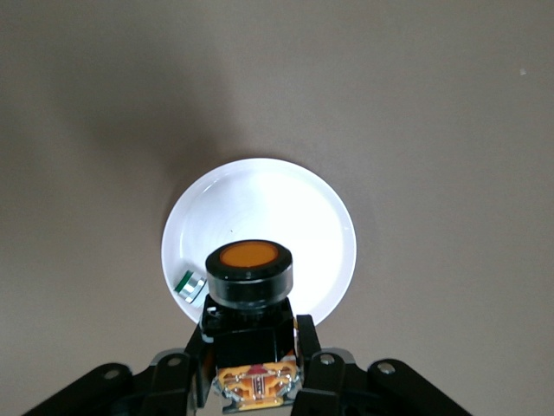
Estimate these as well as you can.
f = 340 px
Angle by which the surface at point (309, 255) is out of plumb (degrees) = 87
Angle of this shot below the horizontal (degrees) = 78
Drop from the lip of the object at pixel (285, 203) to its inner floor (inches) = 0.5
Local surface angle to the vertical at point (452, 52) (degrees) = 90
